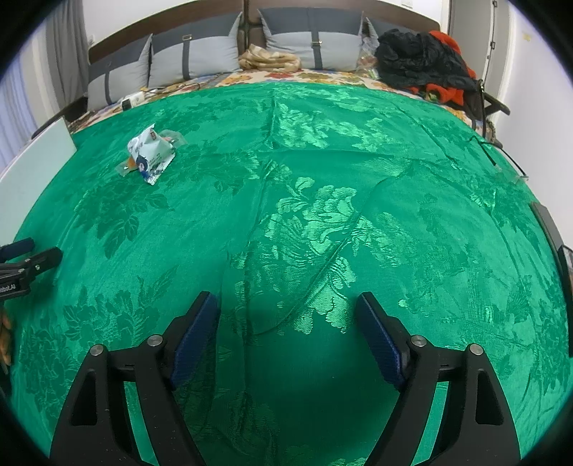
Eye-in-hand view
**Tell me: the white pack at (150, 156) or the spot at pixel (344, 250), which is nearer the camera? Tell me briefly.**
Should be the spot at pixel (344, 250).

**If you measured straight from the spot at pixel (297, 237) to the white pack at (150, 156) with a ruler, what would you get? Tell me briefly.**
Around 6.7 inches.

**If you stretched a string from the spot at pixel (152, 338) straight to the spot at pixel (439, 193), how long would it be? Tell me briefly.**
They're about 9.9 inches apart.

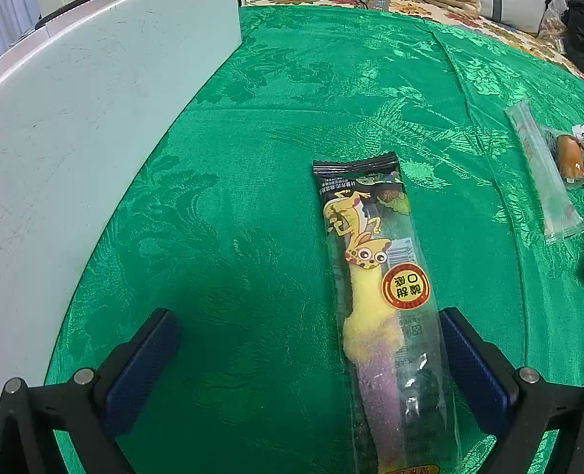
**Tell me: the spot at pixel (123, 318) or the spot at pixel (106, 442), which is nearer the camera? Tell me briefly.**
Should be the spot at pixel (106, 442).

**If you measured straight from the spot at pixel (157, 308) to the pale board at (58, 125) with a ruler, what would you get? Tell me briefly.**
Around 3.8 inches.

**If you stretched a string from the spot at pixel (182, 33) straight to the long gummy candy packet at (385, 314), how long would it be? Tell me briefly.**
They're about 8.6 inches apart.

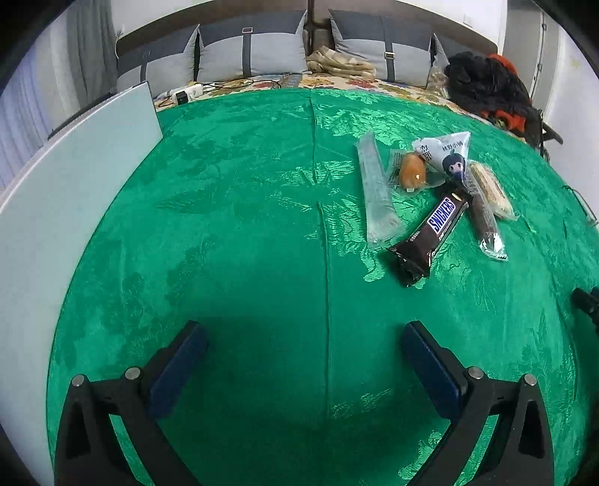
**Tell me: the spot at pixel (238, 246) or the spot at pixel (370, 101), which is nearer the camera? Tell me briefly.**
Should be the spot at pixel (238, 246).

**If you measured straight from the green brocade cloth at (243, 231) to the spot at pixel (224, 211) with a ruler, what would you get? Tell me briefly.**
Around 1.1 inches.

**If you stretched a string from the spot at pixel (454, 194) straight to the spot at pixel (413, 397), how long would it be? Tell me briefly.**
They're about 6.0 inches apart.

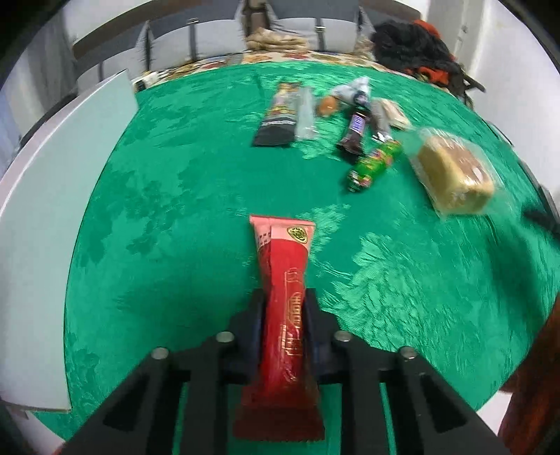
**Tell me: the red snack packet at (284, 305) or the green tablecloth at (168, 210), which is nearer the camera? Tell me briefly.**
Should be the red snack packet.

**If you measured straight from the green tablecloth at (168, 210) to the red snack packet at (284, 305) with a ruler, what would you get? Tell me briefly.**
Around 5.1 inches.

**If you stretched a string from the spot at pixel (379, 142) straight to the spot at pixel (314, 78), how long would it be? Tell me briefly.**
They're about 9.9 inches apart.

